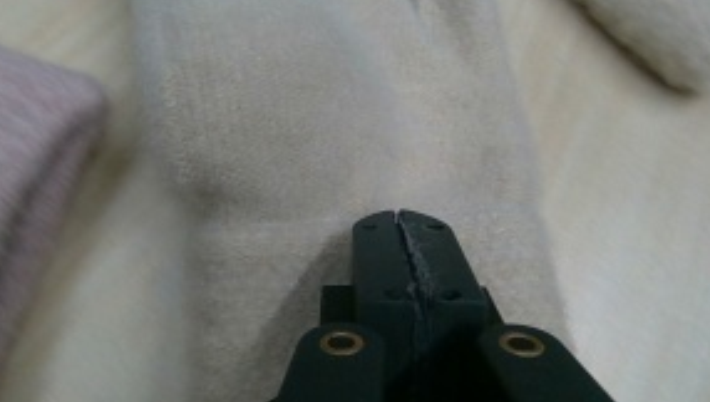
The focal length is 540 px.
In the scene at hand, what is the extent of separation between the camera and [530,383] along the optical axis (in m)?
0.063

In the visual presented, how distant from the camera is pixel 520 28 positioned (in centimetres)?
16.0

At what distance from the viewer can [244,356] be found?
91mm

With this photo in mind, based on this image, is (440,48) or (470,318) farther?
(440,48)

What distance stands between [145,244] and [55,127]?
3.0cm

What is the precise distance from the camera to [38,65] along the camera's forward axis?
0.114 m

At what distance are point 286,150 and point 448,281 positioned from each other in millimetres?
41

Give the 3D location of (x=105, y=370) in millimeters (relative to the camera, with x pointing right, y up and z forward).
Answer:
(-50, -34, 106)

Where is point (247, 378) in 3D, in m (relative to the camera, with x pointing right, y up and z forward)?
(-0.018, -0.030, 0.090)

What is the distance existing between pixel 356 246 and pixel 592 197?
76 mm

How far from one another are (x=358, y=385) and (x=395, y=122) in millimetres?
71

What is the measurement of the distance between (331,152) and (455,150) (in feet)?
0.103

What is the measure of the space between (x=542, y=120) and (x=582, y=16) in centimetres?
4.3

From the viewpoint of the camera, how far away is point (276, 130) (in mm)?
108

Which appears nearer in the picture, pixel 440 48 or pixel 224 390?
pixel 224 390

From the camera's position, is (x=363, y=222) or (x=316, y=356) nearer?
(x=316, y=356)

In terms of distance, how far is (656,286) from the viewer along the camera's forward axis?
0.422ft

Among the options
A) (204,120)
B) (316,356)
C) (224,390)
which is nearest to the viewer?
(316,356)

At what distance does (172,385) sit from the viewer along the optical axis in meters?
0.105

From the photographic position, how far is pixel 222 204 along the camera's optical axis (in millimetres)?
100

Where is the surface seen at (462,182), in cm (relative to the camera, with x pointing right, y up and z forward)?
(2.3, 0.4, 11.8)

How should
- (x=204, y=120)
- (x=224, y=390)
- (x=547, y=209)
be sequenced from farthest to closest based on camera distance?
(x=547, y=209), (x=204, y=120), (x=224, y=390)

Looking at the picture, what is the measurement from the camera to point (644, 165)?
0.144m
